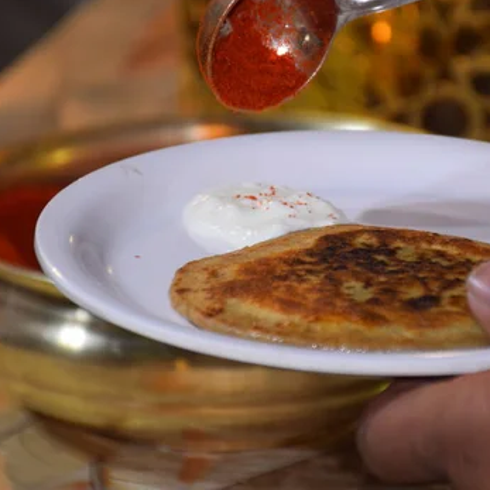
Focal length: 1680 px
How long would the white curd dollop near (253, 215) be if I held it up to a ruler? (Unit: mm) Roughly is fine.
The span of the white curd dollop near (253, 215) along its longest direction is 42mm.
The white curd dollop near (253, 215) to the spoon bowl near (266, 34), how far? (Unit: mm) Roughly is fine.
The white curd dollop near (253, 215) and the spoon bowl near (266, 34) sit about 50mm from each other.
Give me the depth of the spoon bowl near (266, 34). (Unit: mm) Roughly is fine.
Along the camera's viewing axis, the spoon bowl near (266, 34) is 461mm out.
